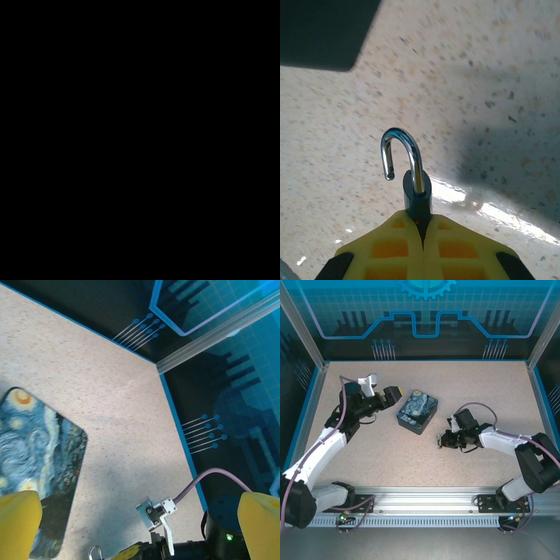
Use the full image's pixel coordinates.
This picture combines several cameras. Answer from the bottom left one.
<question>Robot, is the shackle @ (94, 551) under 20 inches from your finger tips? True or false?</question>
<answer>true</answer>
